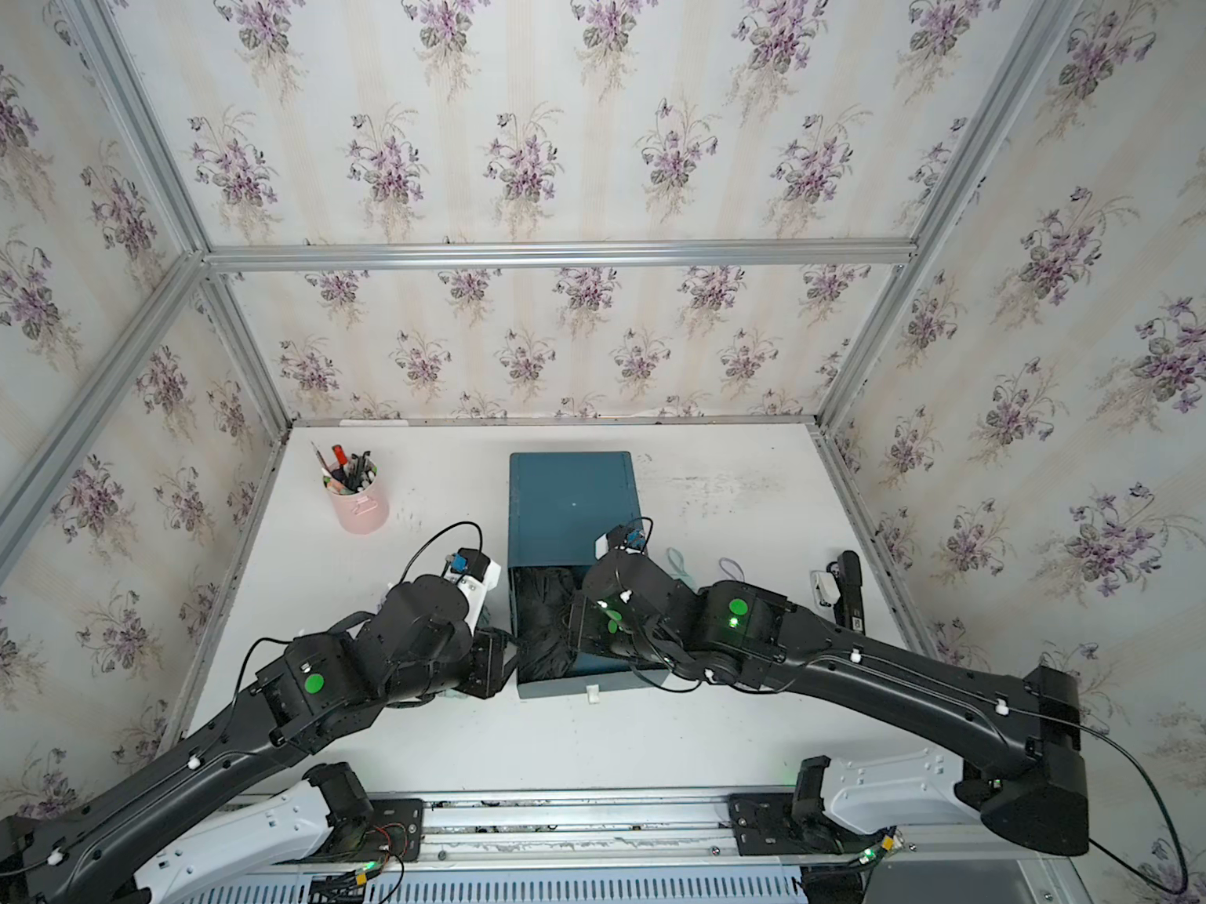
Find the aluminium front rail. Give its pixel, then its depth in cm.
(452, 833), 76.2 cm
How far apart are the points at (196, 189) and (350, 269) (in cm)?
24.6
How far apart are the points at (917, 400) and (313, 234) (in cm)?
107.5
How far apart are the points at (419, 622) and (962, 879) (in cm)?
77.9
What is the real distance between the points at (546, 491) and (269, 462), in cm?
69.9
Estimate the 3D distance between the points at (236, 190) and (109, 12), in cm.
23.3
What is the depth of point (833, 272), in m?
1.030
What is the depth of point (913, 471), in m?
1.033
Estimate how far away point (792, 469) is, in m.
1.151
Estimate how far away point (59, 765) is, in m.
0.688
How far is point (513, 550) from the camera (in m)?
0.769
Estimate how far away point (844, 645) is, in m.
0.460
